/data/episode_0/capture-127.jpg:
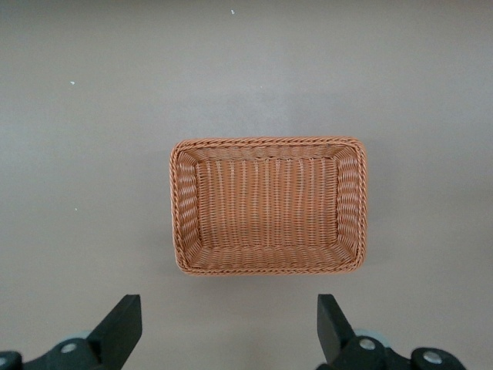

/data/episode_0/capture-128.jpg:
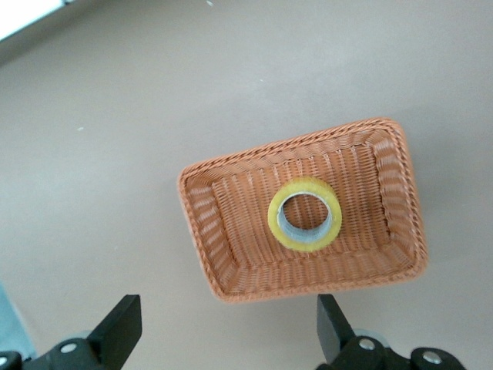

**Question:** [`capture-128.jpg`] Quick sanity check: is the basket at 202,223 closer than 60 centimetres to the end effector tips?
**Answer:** Yep

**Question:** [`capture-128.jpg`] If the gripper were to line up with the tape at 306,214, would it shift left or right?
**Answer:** Right

